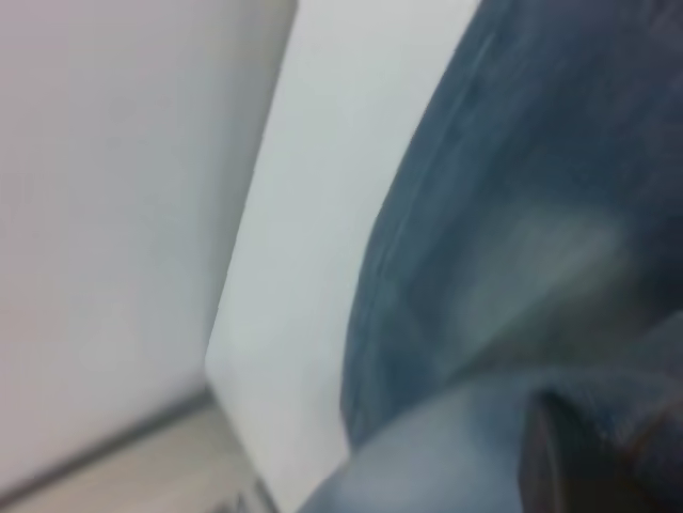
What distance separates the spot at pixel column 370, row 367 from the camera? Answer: 42.7cm.
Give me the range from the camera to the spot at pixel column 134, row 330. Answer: 70.5cm.
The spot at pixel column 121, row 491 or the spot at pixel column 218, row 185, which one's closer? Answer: The spot at pixel column 218, row 185.
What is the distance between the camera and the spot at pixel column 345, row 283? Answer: 47.1cm.
